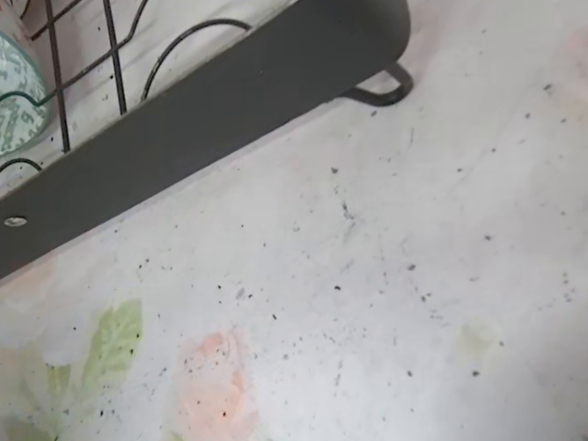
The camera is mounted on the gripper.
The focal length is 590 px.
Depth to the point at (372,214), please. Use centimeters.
Roughly 20.9 centimeters
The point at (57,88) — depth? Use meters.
Roughly 0.280 meters
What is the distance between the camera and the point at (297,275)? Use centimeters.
Roughly 22.1 centimeters
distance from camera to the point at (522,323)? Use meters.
Roughly 0.181 meters
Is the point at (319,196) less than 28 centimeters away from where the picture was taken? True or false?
True
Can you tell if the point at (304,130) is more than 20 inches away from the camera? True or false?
False
